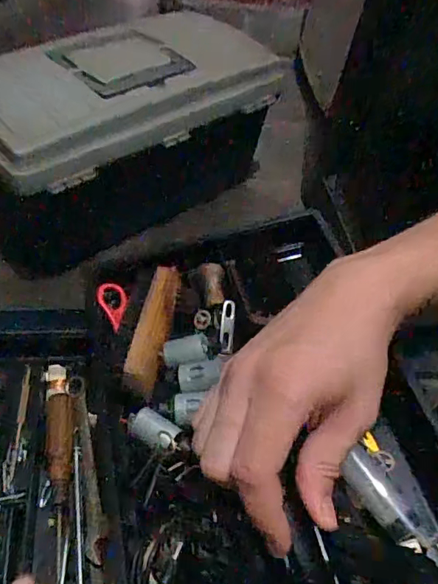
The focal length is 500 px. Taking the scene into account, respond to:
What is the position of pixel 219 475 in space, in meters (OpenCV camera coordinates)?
(0.000, 0.092, 0.244)

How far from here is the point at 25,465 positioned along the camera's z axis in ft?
1.326

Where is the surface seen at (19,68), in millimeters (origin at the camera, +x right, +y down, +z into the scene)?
(-253, -280, 634)

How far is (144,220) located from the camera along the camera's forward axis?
72.8 cm

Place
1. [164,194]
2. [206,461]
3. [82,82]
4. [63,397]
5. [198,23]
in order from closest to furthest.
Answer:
[206,461], [63,397], [82,82], [164,194], [198,23]

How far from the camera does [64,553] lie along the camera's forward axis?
357 millimetres

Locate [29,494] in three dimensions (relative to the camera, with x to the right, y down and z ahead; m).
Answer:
(-0.156, 0.167, 0.386)

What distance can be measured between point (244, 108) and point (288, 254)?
37.4 centimetres

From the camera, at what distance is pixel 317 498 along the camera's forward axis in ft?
0.859

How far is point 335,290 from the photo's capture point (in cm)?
29.5

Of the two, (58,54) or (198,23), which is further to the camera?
(198,23)

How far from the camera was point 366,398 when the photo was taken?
26.3 centimetres

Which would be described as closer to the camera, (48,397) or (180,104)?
(48,397)

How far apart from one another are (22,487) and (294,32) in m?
0.712

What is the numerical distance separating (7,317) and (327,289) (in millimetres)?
317

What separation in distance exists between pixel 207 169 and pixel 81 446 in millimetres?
480

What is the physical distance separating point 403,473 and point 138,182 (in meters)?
0.504

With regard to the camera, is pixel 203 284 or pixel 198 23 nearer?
pixel 203 284

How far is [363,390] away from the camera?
26.1 centimetres

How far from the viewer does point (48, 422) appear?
1.419ft

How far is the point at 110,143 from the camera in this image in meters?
0.634

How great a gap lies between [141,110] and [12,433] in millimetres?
438

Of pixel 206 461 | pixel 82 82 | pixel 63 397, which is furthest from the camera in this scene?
pixel 82 82
